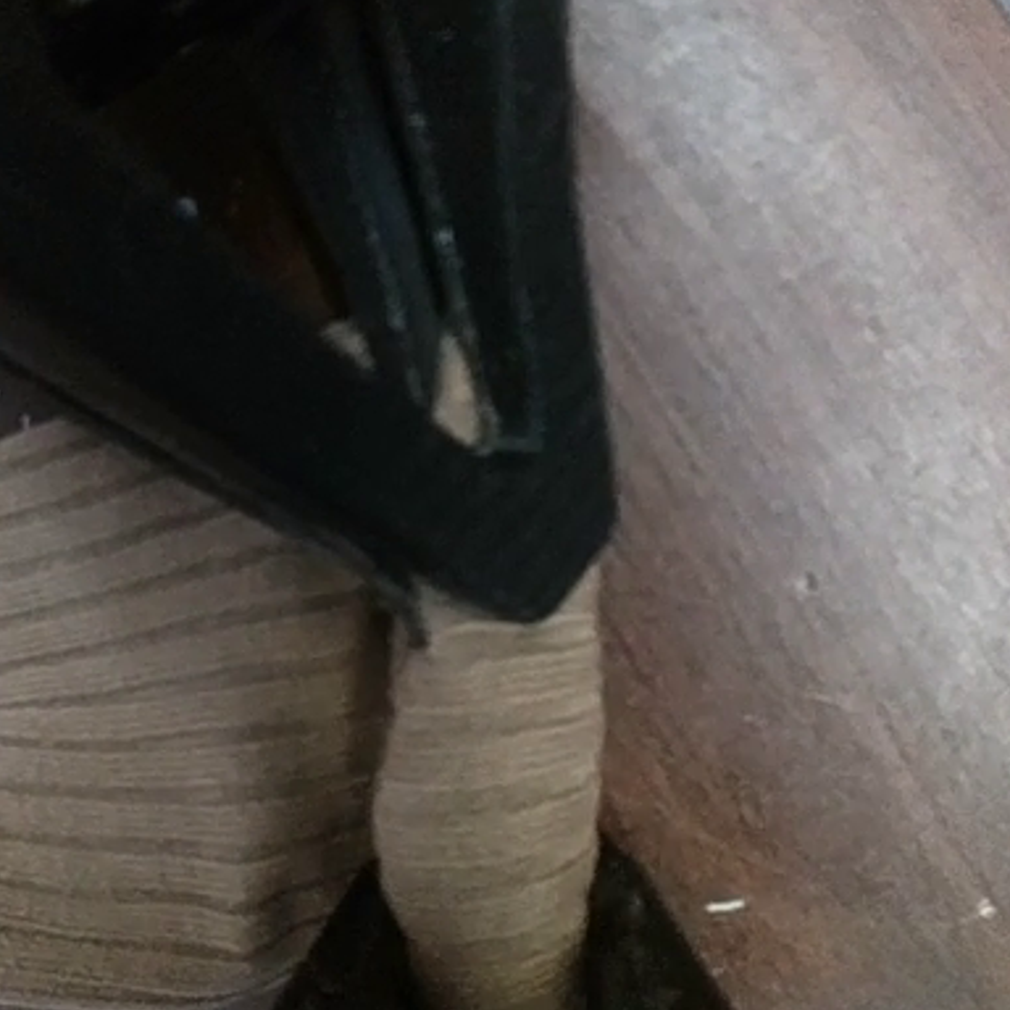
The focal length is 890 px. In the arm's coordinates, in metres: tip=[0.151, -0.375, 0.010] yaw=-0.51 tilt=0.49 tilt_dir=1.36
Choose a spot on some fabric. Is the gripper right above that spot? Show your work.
Fabric: pixel (59, 727)
Where the gripper would land: (503, 895)
Error right in the picture: about -0.058 m
Error up in the picture: about 0.016 m
Picture right, in the arm's axes = (cos(yaw), sin(yaw)) = (cos(-0.51), sin(-0.51)) = (0.873, -0.488)
Picture up, in the arm's axes = (-sin(yaw), cos(yaw)) = (0.488, 0.873)
Move = error right * picture right + error up * picture up = -0.058 * (0.873, -0.488) + 0.016 * (0.488, 0.873) = (-0.043, 0.042) m
New position = tip + move = (0.151, -0.375) + (-0.043, 0.042) = (0.108, -0.333) m
Length of the move = sqrt((-0.043)^2 + 0.042^2) = 0.060 m
Lined up (within 0.02 m)? 0.060 >= 0.02, so no
